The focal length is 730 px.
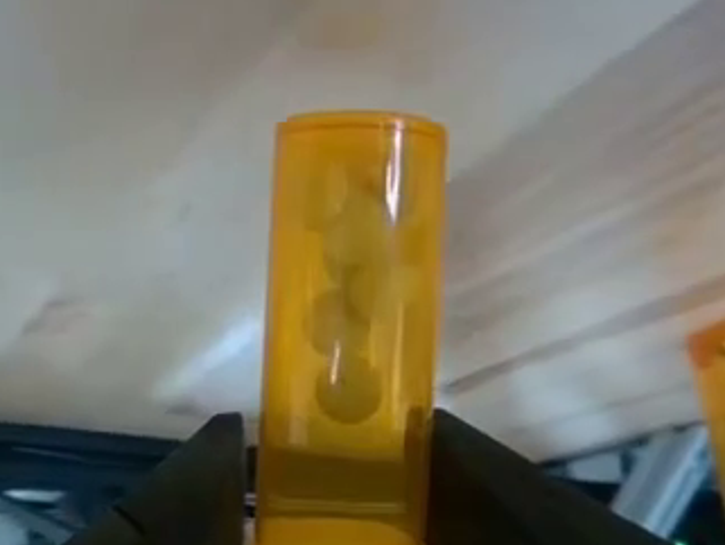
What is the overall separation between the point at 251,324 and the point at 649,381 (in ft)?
0.502

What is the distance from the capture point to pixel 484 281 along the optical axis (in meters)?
0.174

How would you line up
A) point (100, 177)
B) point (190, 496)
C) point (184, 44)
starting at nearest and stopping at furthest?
point (190, 496) → point (184, 44) → point (100, 177)

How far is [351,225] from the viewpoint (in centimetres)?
9.1

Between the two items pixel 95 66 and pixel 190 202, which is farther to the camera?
pixel 190 202

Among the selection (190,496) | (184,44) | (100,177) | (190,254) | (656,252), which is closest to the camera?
(190,496)

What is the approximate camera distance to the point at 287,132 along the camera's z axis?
0.095 meters

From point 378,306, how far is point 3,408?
0.597ft

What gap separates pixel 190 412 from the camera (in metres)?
0.248

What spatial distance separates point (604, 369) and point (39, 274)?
180 millimetres

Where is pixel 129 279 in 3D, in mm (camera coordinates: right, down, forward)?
(-50, 1, 152)

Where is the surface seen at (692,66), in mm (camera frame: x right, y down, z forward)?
(46, -29, 114)

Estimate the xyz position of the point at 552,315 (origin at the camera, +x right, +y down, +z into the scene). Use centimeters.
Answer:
(4.8, 1.1, 19.8)

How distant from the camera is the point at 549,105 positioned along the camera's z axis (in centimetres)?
11.8

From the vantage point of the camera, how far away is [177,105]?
106 millimetres

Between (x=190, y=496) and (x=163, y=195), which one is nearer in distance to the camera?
(x=190, y=496)

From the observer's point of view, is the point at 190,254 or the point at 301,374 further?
the point at 190,254

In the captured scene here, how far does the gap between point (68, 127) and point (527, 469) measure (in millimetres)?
79

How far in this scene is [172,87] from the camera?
10.2 centimetres

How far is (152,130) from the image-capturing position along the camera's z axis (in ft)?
0.359

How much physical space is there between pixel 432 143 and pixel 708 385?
0.163 metres

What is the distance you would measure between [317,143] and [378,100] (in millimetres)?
23

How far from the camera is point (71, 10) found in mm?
87
